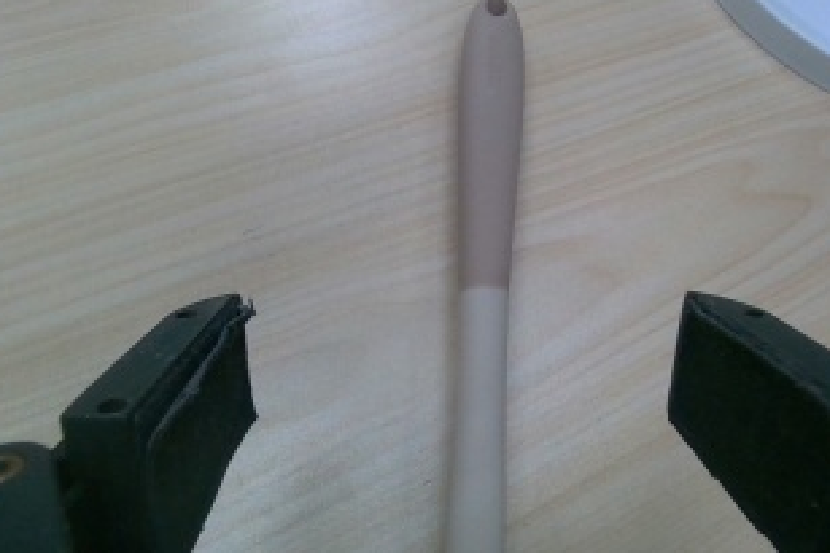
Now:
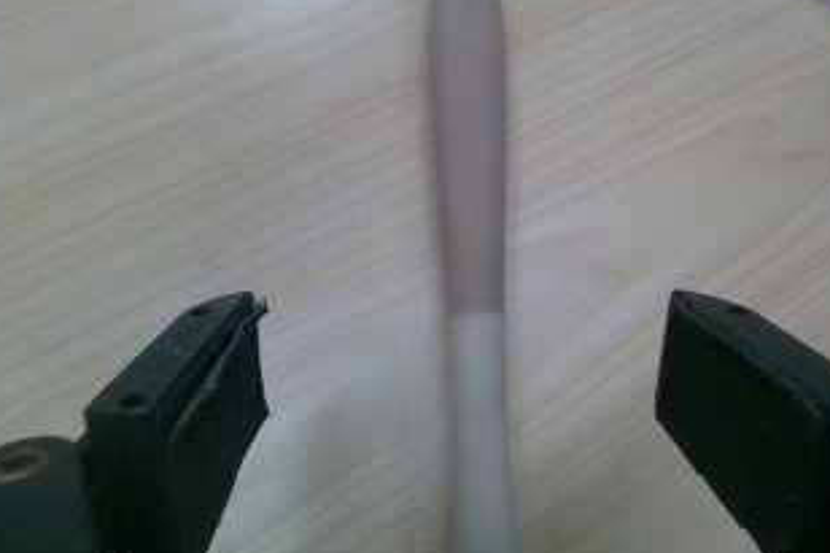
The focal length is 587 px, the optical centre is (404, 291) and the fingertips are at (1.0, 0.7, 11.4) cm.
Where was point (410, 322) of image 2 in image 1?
[423, 298]
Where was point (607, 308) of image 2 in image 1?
[599, 306]
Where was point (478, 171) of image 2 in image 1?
[493, 177]
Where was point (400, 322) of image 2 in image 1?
[413, 297]
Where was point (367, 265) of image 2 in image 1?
[389, 247]
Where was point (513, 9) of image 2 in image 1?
[533, 55]
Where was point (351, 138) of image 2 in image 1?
[385, 144]
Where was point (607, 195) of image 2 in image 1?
[604, 212]
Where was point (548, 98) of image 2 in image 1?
[557, 128]
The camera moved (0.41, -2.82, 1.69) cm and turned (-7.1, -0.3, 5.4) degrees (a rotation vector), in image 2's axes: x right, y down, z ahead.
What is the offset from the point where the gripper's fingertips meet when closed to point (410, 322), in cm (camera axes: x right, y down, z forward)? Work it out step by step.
Match in image 1: (423, 298)
Lens distortion: small
Without the rotation = (423, 298) rotated by (7.1, 0.3, -5.4) degrees = (423, 223)
Shift in y = 223 − 322 = -99 px
Pixels from centre = 223 − 291 = -68 px
Depth = (focal length × move down − pixels from centre × move ahead) / shift = (587 × (-2.82) − (-68) × 1.69) / (-99) = (-1655.34 − (-114.92)) / (-99) = -1540.42 / (-99) = 15.6 cm
Right of the camera = (x − centre x) × depth / focal length = (410 − 404) × 15.6 / 587 = 0.2 cm
Down from the camera = (y − centre y) × depth / focal length = (322 − 291) × 15.6 / 587 = 0.8 cm
From the fingertips = (right, down, depth) − fingertips = (0.2, 0.8, 15.6) − (1.0, 0.7, 11.4) = (-0.8, 0.1, 4.2) cm
If I closed now, would that point be between the fingertips? no
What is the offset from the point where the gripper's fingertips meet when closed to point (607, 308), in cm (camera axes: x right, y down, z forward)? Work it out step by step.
Match in image 1: (599, 306)
Lens distortion: small
Without the rotation = (599, 306) rotated by (7.1, 0.3, -5.4) degrees = (601, 214)
Shift in y = 214 − 308 = -94 px
Pixels from centre = 214 − 291 = -77 px
Depth = (focal length × move down − pixels from centre × move ahead) / shift = (587 × (-2.82) − (-77) × 1.69) / (-94) = (-1655.34 − (-130.13)) / (-94) = -1525.21 / (-94) = 16.2 cm
Right of the camera = (x − centre x) × depth / focal length = (607 − 404) × 16.2 / 587 = 5.6 cm
Down from the camera = (y − centre y) × depth / focal length = (308 − 291) × 16.2 / 587 = 0.5 cm
From the fingertips = (right, down, depth) − fingertips = (5.6, 0.5, 16.2) − (1.0, 0.7, 11.4) = (4.6, -0.2, 4.8) cm
If I closed now, would that point be between the fingertips? no
